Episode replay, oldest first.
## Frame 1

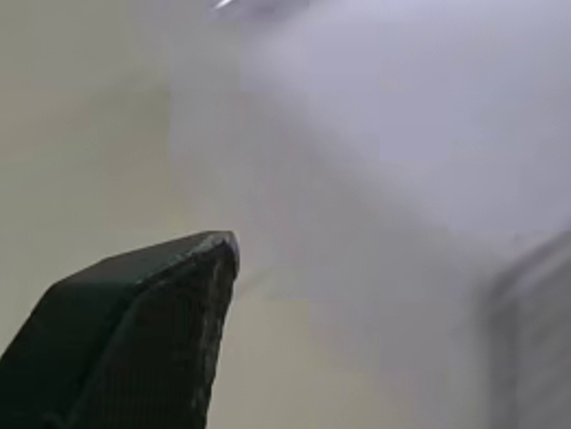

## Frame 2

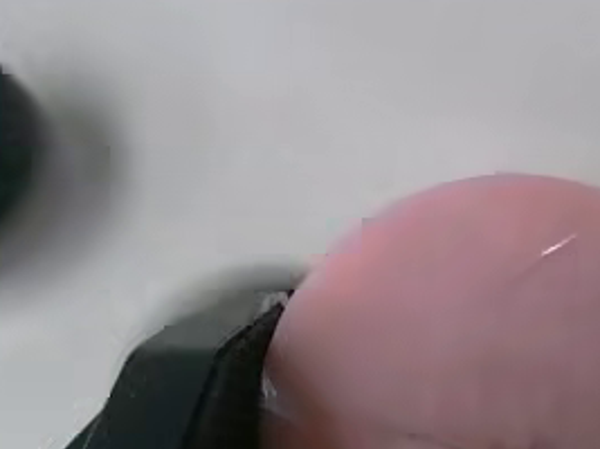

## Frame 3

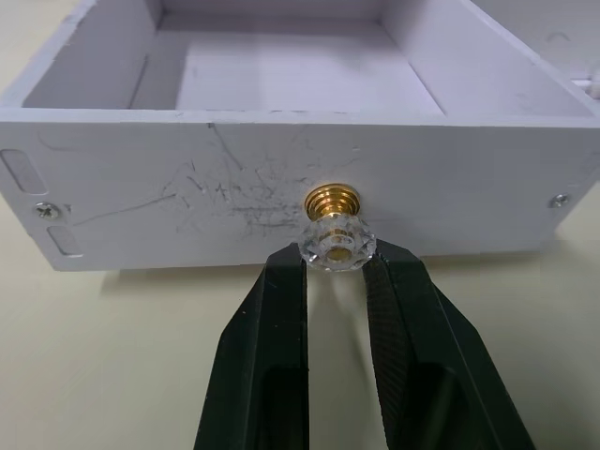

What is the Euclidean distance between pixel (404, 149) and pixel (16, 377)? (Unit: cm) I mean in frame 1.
about 16 cm
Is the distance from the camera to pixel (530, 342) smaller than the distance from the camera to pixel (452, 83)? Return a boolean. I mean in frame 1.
true
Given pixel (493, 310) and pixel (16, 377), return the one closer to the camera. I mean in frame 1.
pixel (16, 377)
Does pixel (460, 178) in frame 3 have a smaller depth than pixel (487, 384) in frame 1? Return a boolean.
true
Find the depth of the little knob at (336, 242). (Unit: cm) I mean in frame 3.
about 8 cm
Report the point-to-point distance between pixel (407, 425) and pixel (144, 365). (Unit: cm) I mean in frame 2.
about 2 cm
